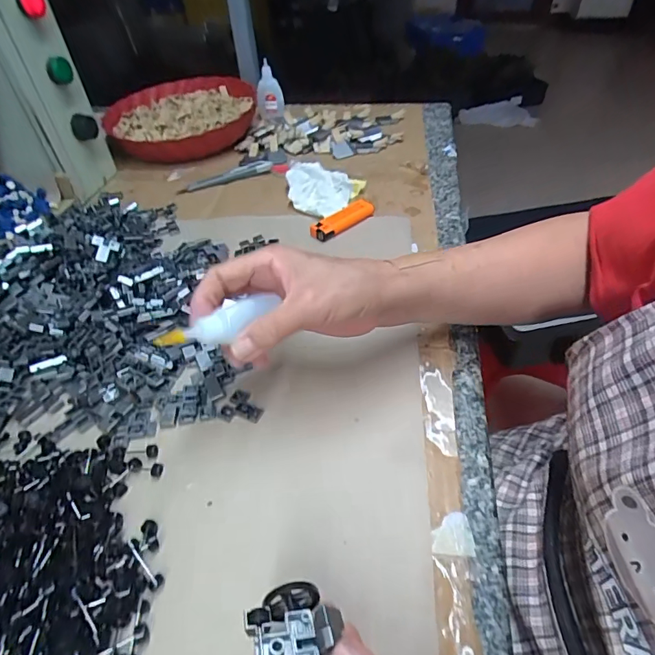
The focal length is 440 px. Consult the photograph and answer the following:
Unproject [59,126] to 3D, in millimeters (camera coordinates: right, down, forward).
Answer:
(-325, -244, 530)

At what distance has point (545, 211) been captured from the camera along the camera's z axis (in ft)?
2.73

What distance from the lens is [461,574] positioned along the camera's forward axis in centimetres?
25.0

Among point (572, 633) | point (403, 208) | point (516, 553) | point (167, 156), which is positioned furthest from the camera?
point (167, 156)

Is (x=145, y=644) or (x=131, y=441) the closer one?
(x=145, y=644)

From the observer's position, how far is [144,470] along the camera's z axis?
296 mm

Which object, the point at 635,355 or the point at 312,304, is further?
the point at 312,304

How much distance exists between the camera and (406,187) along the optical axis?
1.795ft

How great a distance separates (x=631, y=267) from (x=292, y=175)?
398 mm

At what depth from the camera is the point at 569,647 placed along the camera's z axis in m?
0.24

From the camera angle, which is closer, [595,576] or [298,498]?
[595,576]

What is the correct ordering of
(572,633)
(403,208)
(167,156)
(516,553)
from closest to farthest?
(572,633), (516,553), (403,208), (167,156)

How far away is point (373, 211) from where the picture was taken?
507 mm

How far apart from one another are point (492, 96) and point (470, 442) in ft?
8.77

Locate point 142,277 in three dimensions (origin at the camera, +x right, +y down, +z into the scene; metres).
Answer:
(-0.178, -0.048, 0.421)

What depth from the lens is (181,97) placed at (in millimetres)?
750

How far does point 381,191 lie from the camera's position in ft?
1.79

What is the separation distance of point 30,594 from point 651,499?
0.30m

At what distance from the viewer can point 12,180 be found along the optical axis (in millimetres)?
535

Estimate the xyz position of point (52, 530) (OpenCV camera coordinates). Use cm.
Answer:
(-16.0, 11.8, 25.4)

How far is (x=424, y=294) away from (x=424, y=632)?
0.665ft

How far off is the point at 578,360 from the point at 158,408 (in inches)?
11.34

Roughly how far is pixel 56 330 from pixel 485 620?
14.97 inches
